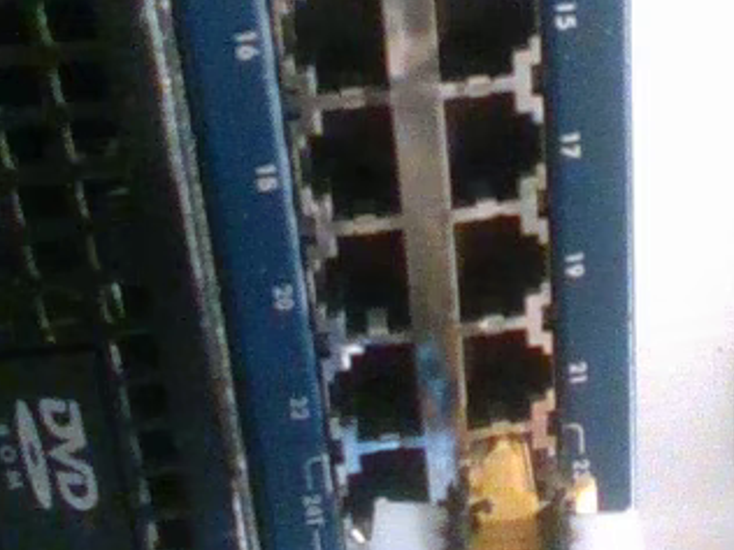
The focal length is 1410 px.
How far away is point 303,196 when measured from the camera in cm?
14.4

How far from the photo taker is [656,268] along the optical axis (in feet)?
11.063

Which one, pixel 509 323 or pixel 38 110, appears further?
pixel 509 323

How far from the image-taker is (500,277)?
152mm

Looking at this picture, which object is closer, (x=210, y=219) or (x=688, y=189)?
(x=210, y=219)

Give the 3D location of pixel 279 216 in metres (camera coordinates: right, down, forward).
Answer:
(-0.009, -0.006, 0.144)

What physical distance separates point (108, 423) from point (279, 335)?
19mm

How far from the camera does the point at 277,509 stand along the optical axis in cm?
16.1

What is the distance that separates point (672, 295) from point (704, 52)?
66.7 cm

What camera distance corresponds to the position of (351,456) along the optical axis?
0.160 metres

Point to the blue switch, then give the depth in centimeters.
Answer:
(198, 22), 13.4 centimeters

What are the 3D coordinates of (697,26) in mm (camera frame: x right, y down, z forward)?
(715, -539, 3000)

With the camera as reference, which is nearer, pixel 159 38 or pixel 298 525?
pixel 159 38

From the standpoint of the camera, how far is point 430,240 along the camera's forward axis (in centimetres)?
14.7

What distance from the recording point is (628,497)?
162 millimetres

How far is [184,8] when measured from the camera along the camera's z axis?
0.133 m

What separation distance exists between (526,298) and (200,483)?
0.127 ft
